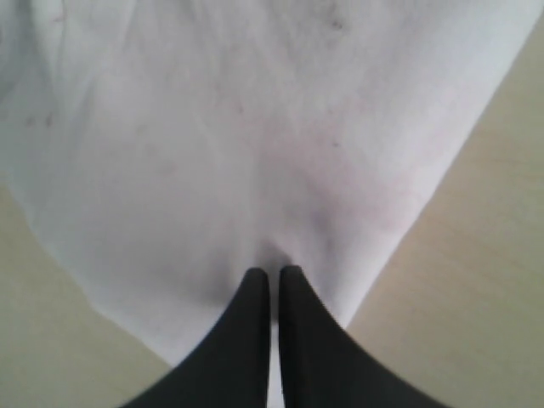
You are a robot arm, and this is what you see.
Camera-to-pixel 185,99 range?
156 millimetres or so.
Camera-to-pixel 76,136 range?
177 millimetres or so.
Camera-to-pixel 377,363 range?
72 millimetres or so.
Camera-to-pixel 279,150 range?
139 millimetres or so.
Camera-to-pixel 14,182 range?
206 millimetres or so.
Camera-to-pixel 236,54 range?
145 millimetres or so.
